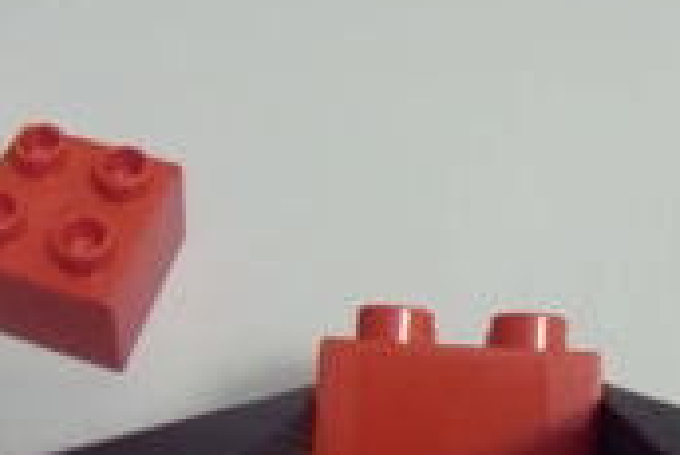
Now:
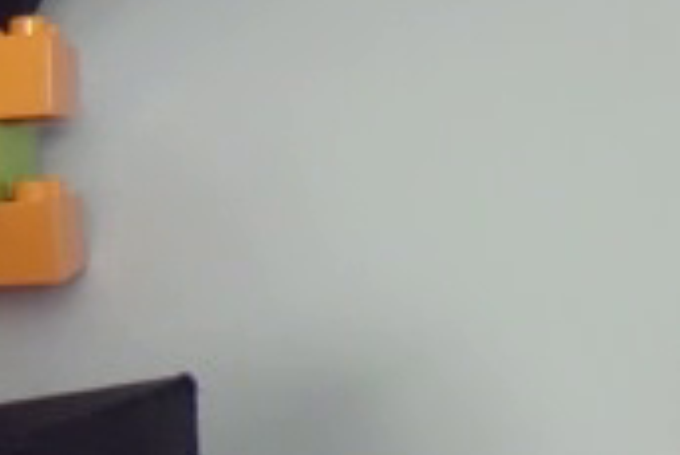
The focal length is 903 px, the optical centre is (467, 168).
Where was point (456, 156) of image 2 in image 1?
out of view
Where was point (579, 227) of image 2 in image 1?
out of view
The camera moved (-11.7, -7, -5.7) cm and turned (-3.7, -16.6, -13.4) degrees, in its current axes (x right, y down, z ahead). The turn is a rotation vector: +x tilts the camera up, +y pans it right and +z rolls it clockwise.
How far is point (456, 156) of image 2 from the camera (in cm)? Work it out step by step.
In image 1: out of view, so can't triangulate
Depth ≈ 26.1 cm
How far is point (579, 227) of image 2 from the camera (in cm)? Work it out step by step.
In image 1: out of view, so can't triangulate
Depth ≈ 25.1 cm
